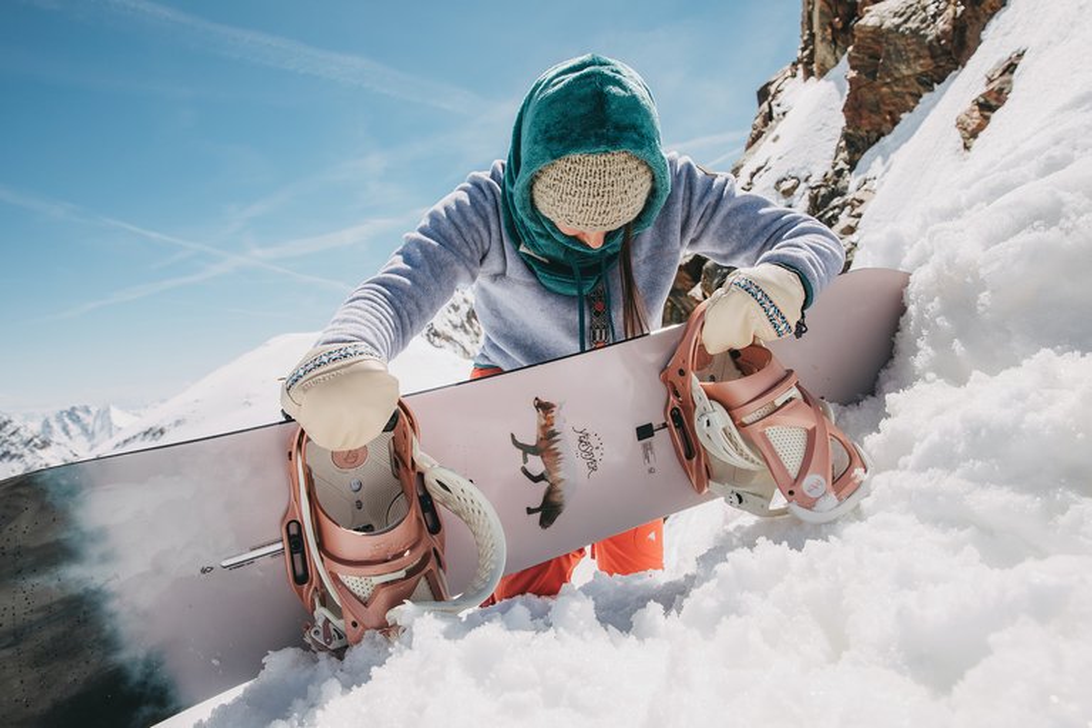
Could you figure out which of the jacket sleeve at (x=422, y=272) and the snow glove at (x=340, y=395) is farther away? The jacket sleeve, by depth.
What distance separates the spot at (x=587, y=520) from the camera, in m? Roughly 1.11 metres.
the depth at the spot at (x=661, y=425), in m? Looks like 1.13 metres.
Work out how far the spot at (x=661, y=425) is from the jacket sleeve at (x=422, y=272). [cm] ~48 centimetres
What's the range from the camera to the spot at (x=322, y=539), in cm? Its depth is about 81 centimetres.
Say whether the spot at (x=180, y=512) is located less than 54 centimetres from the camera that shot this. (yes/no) no
